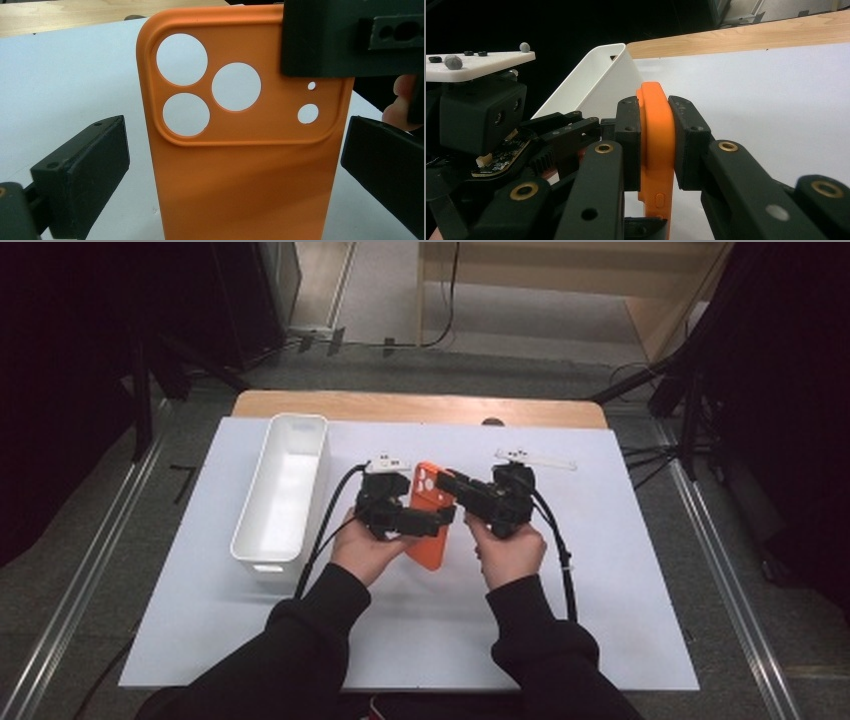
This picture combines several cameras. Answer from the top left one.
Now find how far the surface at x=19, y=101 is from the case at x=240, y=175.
22.5 centimeters.
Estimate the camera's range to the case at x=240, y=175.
8.9 centimeters.
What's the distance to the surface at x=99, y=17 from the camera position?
34.3 centimeters.
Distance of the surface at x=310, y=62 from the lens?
6.1 centimeters.
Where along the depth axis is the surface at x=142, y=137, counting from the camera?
21.7 centimeters.
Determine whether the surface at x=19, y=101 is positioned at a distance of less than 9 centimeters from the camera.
No.
